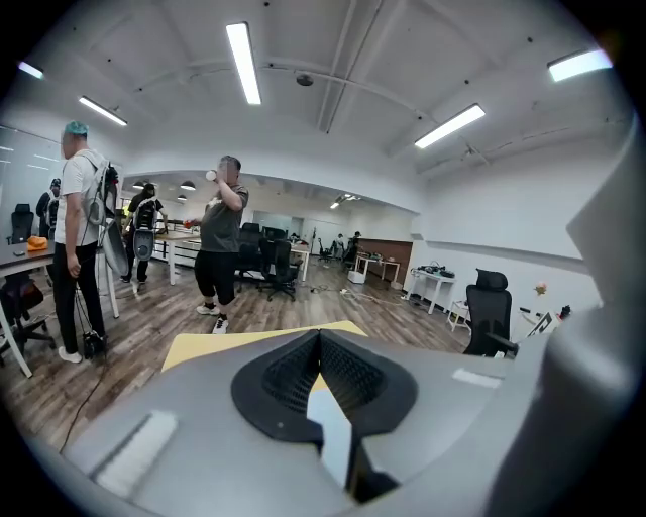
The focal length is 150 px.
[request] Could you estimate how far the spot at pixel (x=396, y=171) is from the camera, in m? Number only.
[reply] 3.2
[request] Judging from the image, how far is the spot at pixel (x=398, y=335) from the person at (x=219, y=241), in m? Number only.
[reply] 2.3
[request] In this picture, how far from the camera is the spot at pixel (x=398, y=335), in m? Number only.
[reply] 1.8
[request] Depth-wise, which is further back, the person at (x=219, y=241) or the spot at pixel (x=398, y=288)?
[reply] spot at pixel (x=398, y=288)
